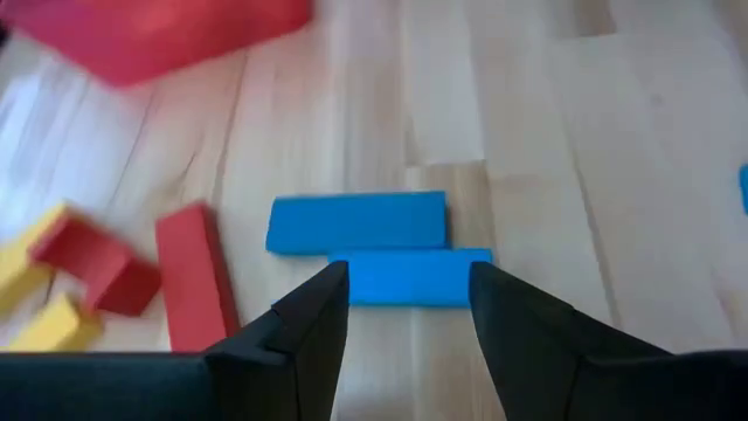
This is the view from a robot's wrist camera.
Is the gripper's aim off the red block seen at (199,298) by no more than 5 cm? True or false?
false
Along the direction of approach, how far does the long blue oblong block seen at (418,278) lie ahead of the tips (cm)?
Looks like 5.3 cm.
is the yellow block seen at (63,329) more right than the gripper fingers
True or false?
false
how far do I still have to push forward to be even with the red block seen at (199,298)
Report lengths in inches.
2.5 in ahead.
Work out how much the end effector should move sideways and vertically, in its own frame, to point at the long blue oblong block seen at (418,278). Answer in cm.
The gripper should go 0.8 cm to the right and 3.0 cm down.
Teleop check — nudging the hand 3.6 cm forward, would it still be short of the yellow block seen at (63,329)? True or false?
true
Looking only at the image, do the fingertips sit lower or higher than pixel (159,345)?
The fingertips are higher in the image.
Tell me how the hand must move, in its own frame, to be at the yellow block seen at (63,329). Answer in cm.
Measured from the fingertips in the end effector's frame, the yellow block seen at (63,329) lies 16.9 cm to the left, 6.4 cm down and 6.1 cm forward.
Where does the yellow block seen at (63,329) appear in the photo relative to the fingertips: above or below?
The yellow block seen at (63,329) appears below the fingertips in the photo.
